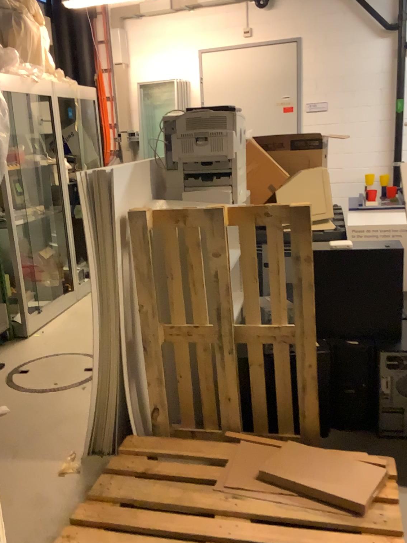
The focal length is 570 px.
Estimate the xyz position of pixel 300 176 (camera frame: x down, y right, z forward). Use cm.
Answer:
(-64, 65, 389)

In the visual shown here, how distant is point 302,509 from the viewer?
211 centimetres

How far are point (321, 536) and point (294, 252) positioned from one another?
1.14 metres

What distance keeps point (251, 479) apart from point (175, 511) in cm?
34

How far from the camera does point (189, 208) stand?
2.64m

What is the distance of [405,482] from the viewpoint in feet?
8.16

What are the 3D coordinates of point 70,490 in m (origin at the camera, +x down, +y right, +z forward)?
(0.97, -0.59, 2.51)

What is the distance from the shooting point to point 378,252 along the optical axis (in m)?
2.79

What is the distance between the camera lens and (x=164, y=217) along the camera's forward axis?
2.64m

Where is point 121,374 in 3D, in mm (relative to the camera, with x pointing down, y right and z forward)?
(501, -399, 2782)

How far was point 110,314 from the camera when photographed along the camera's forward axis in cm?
270

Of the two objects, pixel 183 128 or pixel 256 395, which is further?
pixel 183 128

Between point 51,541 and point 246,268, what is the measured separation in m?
1.36

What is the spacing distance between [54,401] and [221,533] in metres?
1.68

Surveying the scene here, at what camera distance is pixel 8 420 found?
10.5ft

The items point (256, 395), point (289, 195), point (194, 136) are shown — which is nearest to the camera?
point (256, 395)

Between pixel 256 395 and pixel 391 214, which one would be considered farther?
pixel 391 214

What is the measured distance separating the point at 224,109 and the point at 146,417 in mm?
1639

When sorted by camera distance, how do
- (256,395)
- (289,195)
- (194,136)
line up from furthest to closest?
(289,195) > (194,136) > (256,395)

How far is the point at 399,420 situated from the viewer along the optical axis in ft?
9.16

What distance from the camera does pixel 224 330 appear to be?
2.70 metres

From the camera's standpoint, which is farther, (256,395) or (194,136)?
(194,136)

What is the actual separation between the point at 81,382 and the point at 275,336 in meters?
1.55
